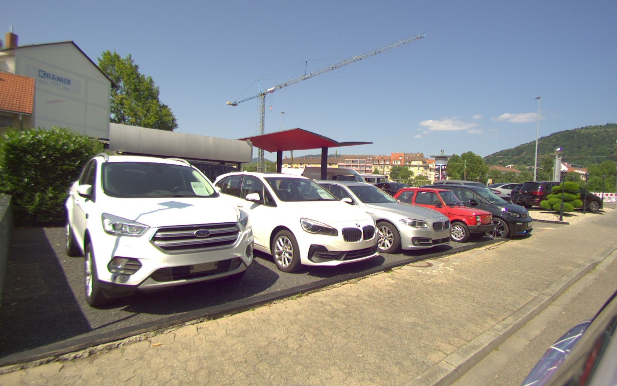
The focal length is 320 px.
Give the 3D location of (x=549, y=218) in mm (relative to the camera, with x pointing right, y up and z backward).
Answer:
(11292, -1289, -14664)

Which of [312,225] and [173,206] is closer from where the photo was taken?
[173,206]

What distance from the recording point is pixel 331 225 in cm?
475

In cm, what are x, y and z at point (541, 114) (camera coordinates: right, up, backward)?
(2345, 707, -3158)

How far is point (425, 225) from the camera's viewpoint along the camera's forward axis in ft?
20.9

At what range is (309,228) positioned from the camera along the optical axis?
469cm

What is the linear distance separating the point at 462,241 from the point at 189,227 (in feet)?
23.7

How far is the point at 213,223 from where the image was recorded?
342 cm

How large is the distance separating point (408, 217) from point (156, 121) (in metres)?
44.8

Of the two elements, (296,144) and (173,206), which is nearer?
(173,206)

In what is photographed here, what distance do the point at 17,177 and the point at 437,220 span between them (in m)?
9.47

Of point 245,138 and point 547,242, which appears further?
point 245,138

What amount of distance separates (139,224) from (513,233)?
1066 centimetres

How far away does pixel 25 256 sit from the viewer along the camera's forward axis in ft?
17.0

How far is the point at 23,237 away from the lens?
6.46 meters

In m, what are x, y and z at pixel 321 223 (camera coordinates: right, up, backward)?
(0.25, -0.48, -4.71)

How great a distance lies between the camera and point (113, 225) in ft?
10.6

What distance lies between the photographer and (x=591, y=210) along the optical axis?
18346 millimetres

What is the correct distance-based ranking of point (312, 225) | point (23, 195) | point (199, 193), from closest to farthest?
point (199, 193)
point (312, 225)
point (23, 195)

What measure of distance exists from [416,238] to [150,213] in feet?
15.8

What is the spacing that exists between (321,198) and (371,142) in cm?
1814

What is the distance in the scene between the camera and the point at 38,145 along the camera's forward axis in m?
7.75

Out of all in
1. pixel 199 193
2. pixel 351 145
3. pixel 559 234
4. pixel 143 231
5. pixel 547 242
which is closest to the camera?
pixel 143 231
